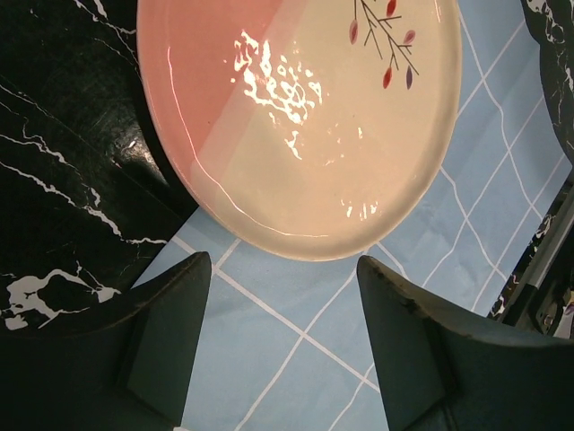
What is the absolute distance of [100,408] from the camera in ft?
0.217

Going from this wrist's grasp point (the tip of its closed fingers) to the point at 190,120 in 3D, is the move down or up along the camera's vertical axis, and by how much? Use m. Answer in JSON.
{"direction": "up", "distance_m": 0.062}

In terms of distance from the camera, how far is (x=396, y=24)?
210 mm

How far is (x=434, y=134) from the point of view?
0.245 meters

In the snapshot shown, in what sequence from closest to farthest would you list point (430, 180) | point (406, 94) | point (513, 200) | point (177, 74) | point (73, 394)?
point (73, 394) → point (177, 74) → point (406, 94) → point (430, 180) → point (513, 200)

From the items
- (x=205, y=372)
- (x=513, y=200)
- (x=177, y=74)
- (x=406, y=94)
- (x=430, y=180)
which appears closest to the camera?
(x=177, y=74)

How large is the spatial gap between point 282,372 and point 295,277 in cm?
6.4

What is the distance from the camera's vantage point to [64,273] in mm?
148

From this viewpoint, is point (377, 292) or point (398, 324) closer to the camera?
point (398, 324)

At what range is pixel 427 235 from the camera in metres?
0.278

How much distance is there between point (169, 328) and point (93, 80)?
106 millimetres

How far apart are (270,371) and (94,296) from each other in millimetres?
115

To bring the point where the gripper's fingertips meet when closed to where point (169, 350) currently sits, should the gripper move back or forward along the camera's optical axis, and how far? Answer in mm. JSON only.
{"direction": "back", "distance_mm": 50}

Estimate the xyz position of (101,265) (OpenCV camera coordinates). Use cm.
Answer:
(-8.3, 2.1, 15.5)

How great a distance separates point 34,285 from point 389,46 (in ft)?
0.731

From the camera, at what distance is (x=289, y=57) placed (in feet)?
0.575

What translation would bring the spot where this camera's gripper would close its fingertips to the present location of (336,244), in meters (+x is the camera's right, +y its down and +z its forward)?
(0.031, -0.004, 0.062)

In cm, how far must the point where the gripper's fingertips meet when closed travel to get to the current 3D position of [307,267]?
7.1

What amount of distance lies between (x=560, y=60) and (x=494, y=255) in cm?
20.5

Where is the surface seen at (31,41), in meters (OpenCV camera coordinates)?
(-0.095, -0.065, 0.128)

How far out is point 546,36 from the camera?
12.65 inches

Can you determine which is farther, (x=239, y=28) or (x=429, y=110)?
(x=429, y=110)

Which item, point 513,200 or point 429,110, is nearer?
point 429,110

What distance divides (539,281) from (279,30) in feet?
1.408

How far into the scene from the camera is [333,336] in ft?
0.800

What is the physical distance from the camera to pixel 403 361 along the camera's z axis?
0.095m

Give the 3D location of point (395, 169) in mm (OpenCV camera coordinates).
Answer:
(71, -33, 233)
